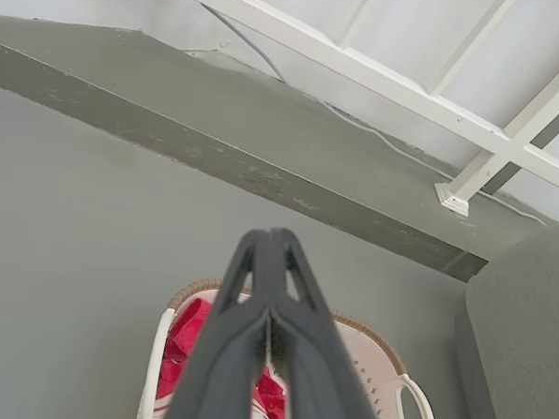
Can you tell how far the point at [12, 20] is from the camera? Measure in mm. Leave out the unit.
724

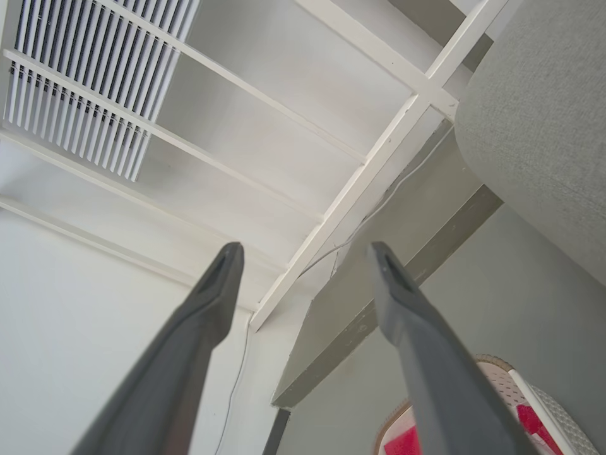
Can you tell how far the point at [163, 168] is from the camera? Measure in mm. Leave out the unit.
991

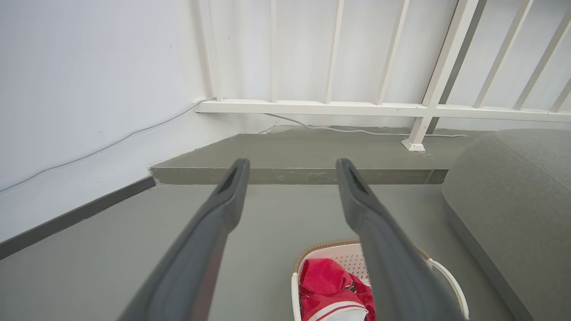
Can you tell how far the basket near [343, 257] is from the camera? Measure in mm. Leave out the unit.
468

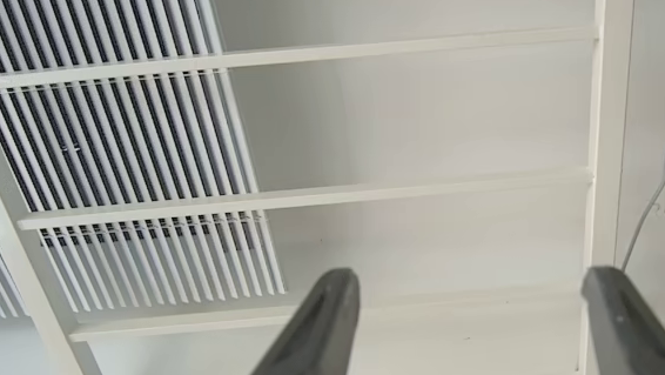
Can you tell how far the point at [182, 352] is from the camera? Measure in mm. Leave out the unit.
1153

